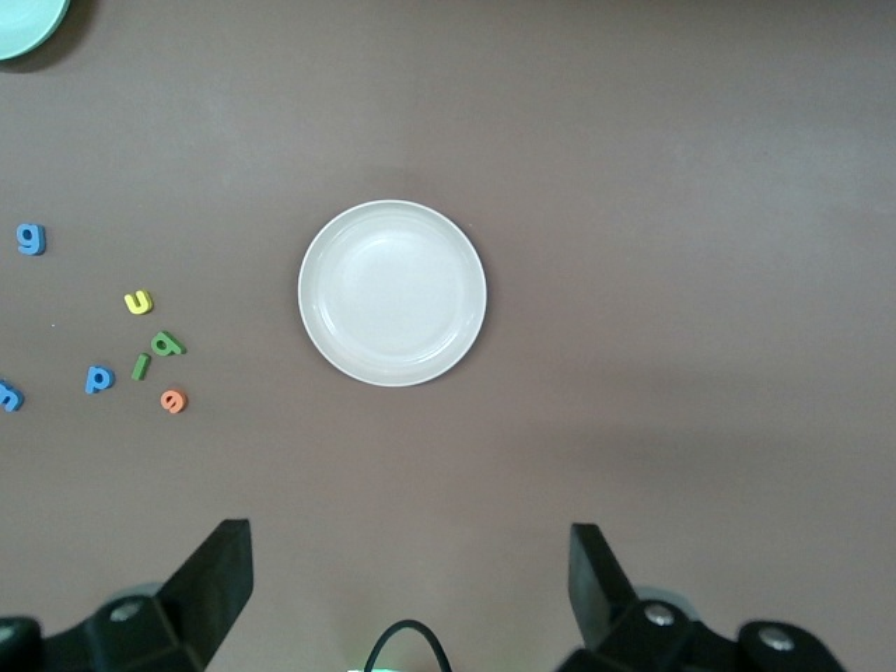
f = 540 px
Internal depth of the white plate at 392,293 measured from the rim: 2 centimetres
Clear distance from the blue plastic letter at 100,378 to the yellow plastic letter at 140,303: 7 centimetres
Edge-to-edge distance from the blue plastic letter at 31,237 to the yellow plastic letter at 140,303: 10 centimetres
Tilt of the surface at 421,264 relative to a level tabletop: 1°
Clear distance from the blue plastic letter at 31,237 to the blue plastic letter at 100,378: 13 centimetres
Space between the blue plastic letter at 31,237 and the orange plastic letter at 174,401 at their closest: 20 centimetres
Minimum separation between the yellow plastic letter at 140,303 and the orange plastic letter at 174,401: 9 centimetres
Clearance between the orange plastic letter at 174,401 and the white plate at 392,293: 17 centimetres
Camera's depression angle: 79°
